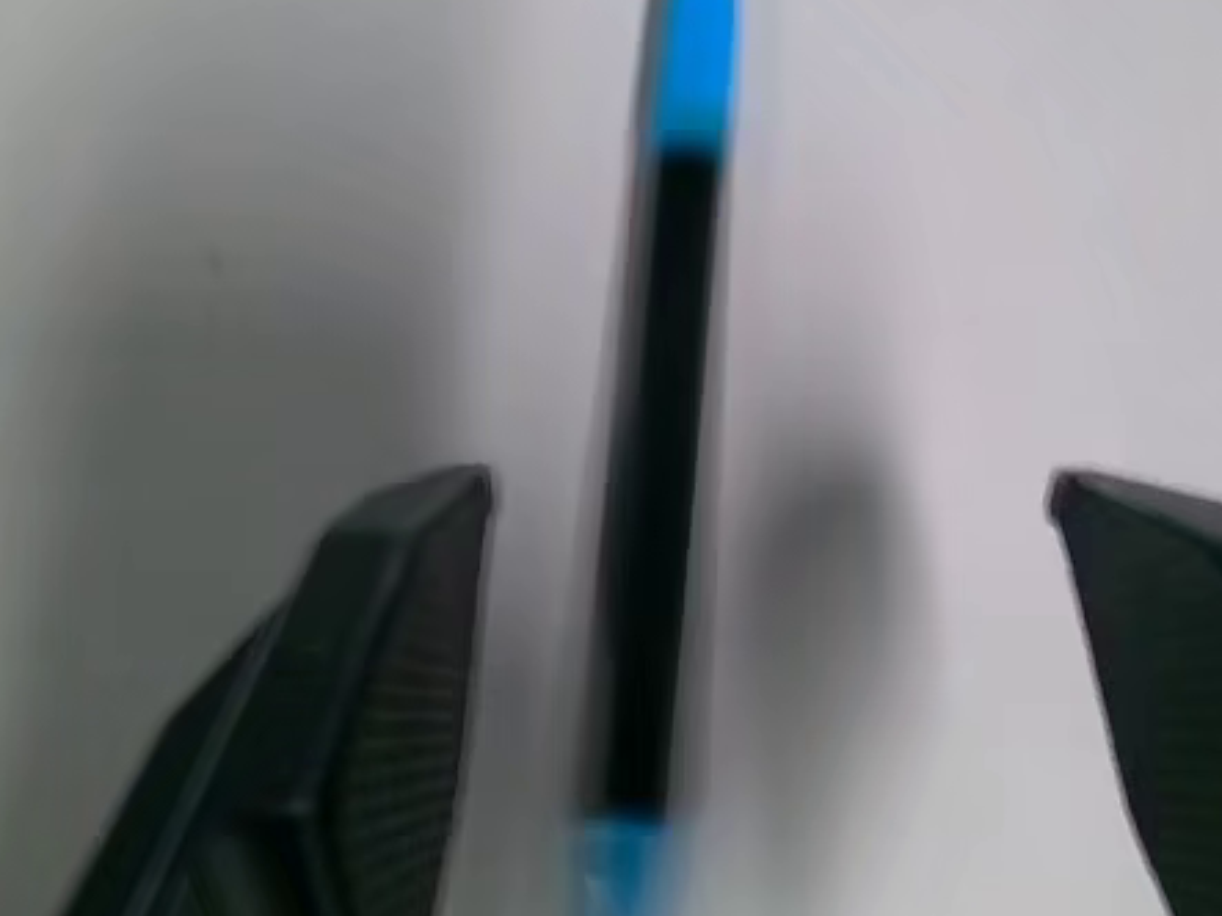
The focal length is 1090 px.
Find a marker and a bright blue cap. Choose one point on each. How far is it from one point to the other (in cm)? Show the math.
Marker: at (657, 467), depth ~ 13.2 cm
Bright blue cap: at (696, 40), depth ~ 15.1 cm
Difference in the image plane ~ 5.9 cm
Depth difference = 15.1 - 13.2 = 1.9 cm
Total distance = sqrt(difference in the image plane**2 + depth difference**2) = sqrt(5.9**2 + 1.9**2) = 6.2 cm
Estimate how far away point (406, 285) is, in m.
0.138
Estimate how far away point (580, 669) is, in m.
0.123
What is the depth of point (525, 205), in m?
0.144
